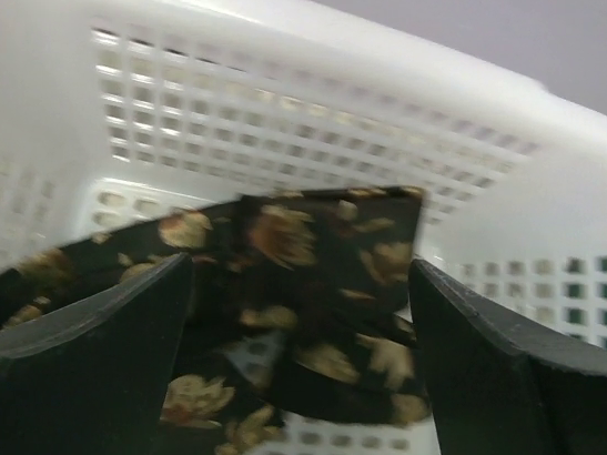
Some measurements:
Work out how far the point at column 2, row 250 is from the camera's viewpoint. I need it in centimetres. Approximately 15.7 cm
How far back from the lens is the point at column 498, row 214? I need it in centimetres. Approximately 20.1 cm
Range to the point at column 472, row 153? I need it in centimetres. Approximately 17.2 cm
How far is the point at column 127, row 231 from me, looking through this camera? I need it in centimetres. Approximately 18.8 cm
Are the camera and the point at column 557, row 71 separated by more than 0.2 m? Yes
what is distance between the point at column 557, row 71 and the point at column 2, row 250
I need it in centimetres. Approximately 33.8 cm
